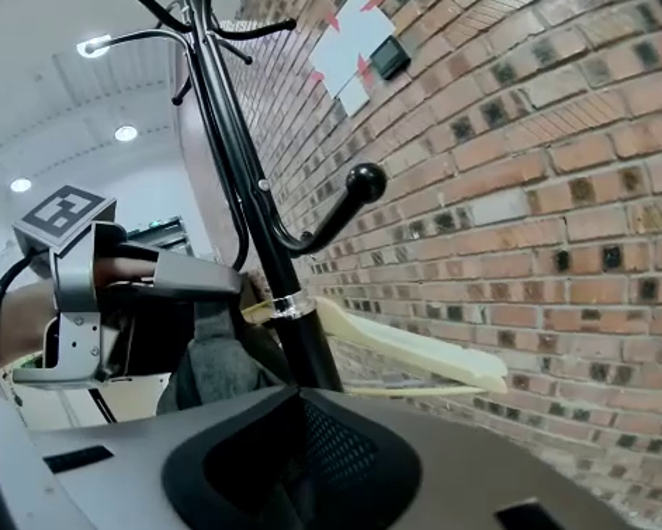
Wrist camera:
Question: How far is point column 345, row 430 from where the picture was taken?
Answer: 6.7 centimetres

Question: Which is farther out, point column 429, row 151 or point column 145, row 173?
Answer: point column 145, row 173

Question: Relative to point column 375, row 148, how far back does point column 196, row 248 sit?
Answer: 393.9 centimetres

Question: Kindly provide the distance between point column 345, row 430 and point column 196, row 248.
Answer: 549.5 centimetres

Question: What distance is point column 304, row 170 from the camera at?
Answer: 84.8 centimetres

